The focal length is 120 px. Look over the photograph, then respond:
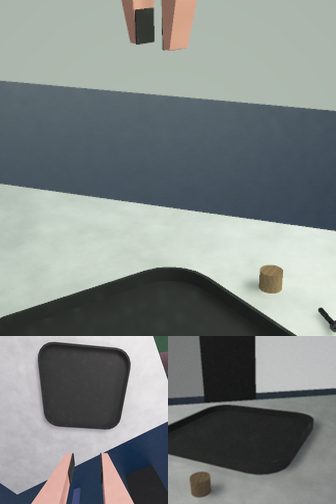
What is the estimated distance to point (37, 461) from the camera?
1.884ft

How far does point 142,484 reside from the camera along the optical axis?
1626 mm

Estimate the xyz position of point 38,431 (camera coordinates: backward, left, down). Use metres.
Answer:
(-0.500, 0.181, 0.045)

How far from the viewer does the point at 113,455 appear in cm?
173.3

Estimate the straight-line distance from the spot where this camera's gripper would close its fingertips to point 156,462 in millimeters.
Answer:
2056

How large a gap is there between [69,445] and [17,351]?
0.378 meters

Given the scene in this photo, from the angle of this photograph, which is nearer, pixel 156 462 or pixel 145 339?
pixel 145 339

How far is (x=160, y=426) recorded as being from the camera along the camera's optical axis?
1.476 m

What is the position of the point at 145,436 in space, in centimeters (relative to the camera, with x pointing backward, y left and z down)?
(-156.1, -84.0, 23.5)

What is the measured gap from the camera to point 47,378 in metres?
0.403

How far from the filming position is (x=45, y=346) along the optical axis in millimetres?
358

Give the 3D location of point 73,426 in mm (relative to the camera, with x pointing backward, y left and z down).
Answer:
(-460, 38, 25)

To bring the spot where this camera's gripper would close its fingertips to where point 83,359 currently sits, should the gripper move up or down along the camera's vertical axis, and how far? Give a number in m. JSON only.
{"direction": "up", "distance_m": 0.233}

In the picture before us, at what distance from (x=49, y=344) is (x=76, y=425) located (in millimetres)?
274

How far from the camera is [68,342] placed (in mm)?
356

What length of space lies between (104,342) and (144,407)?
260mm

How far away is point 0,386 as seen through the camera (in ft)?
1.414

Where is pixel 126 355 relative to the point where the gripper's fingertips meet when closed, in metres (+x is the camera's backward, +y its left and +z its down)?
(-0.203, -0.122, -0.235)

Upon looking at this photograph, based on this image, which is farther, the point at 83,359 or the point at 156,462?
the point at 156,462

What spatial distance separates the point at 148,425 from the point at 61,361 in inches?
15.52

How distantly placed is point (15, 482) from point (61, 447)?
34.5 centimetres

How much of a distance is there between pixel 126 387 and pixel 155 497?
1.675m

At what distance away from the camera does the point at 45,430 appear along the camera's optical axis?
49.7 centimetres
